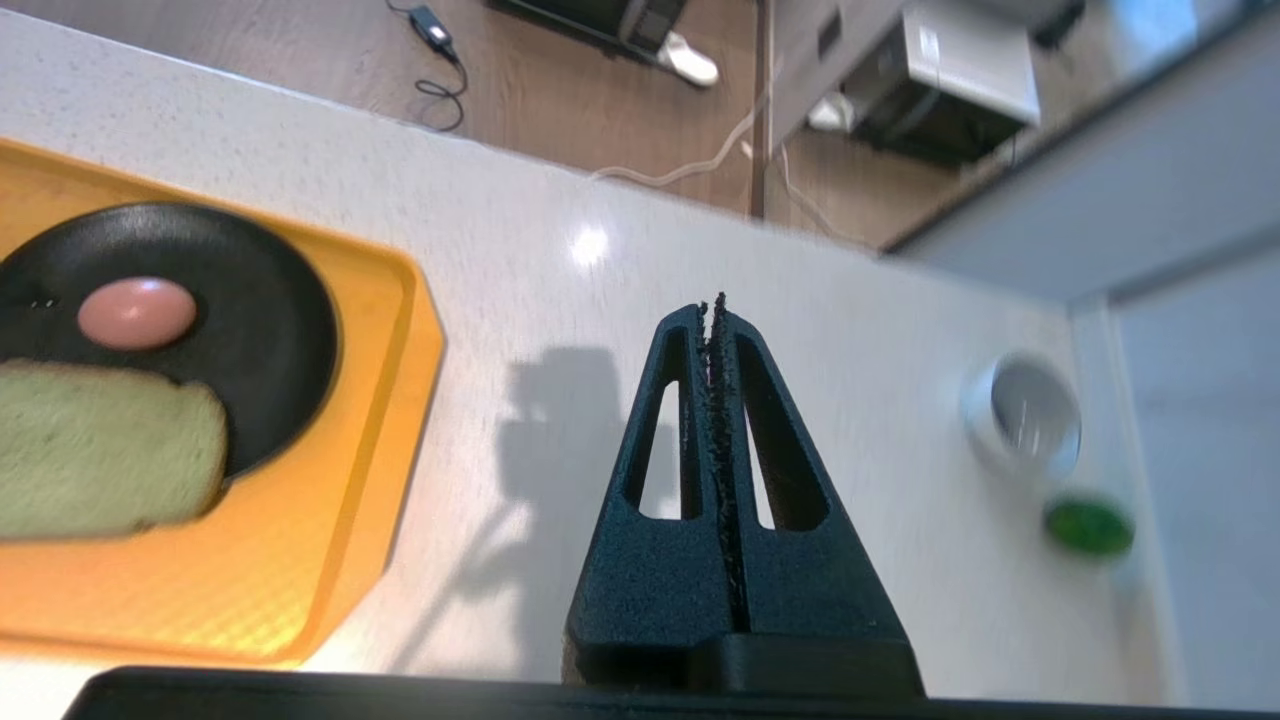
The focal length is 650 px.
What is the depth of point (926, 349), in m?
0.653
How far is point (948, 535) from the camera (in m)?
0.600
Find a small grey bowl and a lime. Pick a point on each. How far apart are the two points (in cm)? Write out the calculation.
Small grey bowl: at (1025, 412), depth ~ 64.4 cm
Lime: at (1088, 527), depth ~ 60.4 cm
Gap in the image plane ~ 11.3 cm
Depth gap = 64.4 - 60.4 = 4.0 cm
Distance = sqrt(gap in the image plane**2 + depth gap**2) = sqrt(11.3**2 + 4.0**2) = 12.0 cm
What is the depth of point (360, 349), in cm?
47.5
